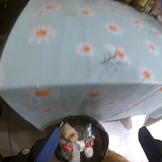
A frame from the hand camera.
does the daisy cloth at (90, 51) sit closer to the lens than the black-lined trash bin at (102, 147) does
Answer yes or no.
Yes.
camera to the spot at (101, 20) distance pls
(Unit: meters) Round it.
Approximately 0.30 m.
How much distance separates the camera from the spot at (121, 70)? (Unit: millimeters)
Approximately 215 mm.
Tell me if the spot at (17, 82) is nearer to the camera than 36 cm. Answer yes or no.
Yes.
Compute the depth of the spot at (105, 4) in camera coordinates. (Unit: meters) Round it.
Approximately 0.38 m.
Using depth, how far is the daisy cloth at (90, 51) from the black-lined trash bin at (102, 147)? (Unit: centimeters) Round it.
Approximately 44 cm.
